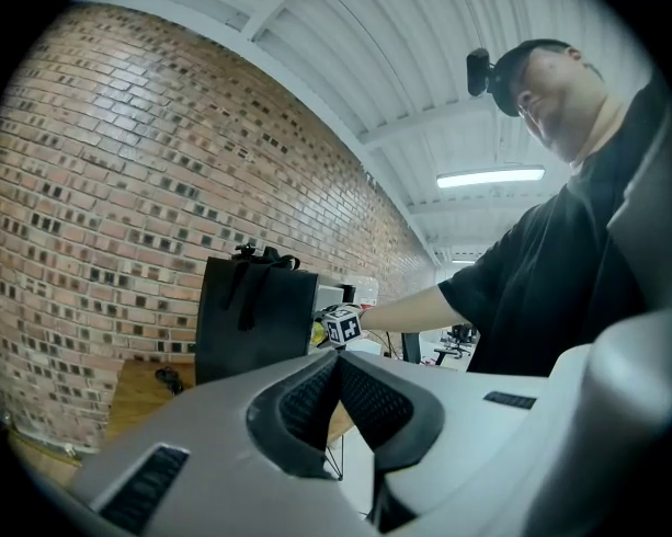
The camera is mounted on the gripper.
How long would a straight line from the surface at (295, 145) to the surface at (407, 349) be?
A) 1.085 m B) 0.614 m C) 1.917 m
C)
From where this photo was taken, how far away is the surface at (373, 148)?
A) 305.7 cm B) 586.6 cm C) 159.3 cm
C)
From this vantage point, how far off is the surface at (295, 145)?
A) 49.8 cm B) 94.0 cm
B)
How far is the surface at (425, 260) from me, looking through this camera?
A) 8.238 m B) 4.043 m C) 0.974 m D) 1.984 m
B)
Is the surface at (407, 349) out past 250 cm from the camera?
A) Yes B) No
B)
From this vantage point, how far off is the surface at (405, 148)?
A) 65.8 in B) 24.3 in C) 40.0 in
A)
